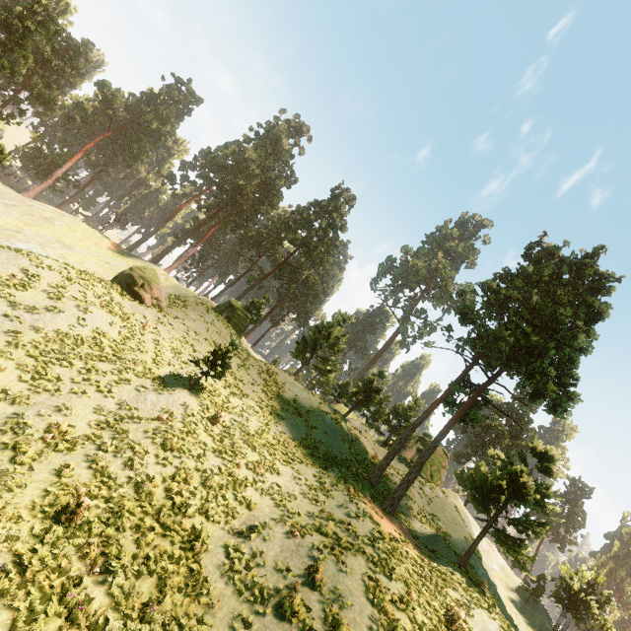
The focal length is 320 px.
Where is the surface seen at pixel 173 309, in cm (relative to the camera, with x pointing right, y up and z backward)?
(-1260, 57, -2791)

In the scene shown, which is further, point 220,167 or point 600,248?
point 220,167

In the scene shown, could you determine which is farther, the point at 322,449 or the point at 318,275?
the point at 318,275

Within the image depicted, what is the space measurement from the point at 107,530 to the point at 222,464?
5586mm

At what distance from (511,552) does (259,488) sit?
44.1 ft

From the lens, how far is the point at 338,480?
700 inches

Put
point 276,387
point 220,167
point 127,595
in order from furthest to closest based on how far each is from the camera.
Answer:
point 220,167 > point 276,387 > point 127,595

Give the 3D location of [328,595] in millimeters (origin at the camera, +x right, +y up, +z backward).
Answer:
(409, -8596, -9703)

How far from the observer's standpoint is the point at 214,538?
1051cm

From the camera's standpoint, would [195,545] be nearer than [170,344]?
Yes

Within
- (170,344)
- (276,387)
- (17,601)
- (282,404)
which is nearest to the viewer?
(17,601)

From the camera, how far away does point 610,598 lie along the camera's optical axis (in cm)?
2919

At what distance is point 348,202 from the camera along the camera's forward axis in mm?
54594

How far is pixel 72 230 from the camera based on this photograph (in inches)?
1813

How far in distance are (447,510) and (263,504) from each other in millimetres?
22869

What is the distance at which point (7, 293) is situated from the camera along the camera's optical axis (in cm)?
1580

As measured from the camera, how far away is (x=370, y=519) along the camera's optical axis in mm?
14797

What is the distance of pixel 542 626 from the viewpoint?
29047 millimetres

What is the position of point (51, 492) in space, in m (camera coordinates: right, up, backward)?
(-7.59, -5.09, -9.08)

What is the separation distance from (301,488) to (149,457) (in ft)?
23.7

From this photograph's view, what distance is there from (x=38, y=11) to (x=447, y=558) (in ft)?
198

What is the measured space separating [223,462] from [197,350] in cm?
1166

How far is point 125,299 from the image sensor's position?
76.0ft
